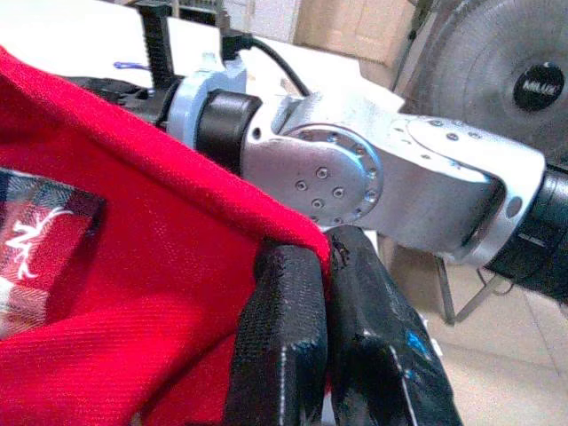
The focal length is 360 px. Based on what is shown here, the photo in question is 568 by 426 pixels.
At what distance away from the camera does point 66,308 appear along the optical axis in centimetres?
12.6

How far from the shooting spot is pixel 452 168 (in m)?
0.153

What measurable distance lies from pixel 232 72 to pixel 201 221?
0.123 metres

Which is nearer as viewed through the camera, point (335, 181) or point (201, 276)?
point (201, 276)

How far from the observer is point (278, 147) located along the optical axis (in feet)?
0.524

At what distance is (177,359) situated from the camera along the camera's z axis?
10.1 cm

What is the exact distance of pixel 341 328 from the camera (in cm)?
6.2

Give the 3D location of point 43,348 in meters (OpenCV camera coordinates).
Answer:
(-0.072, 0.040, 0.106)

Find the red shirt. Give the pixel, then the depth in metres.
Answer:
(133, 267), 0.123 metres

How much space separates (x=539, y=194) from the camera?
151 millimetres

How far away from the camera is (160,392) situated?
0.101 meters

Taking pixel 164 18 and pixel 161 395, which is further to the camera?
pixel 164 18

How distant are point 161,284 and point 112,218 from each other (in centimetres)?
3.3

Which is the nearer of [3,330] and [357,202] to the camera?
[3,330]

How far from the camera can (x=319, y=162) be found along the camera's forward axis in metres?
0.157

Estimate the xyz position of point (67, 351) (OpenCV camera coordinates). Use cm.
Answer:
(-6.4, 4.0, 10.4)

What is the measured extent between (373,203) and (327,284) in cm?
10.0
